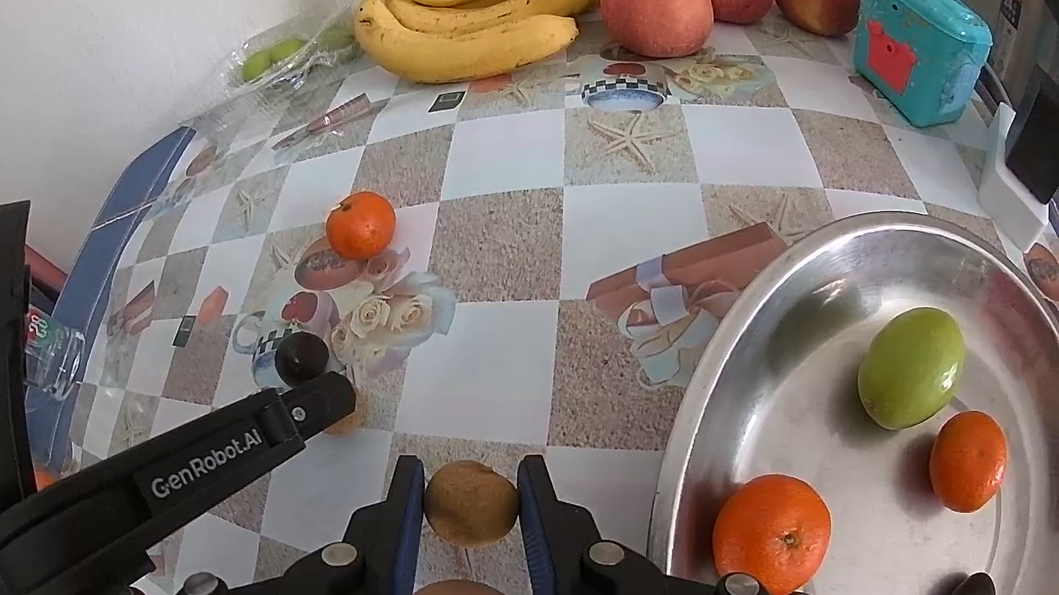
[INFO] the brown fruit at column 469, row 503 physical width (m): 0.023
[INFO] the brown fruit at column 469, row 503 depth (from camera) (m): 0.102
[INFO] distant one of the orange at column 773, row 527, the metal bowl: metal bowl
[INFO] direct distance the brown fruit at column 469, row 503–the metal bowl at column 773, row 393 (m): 0.115
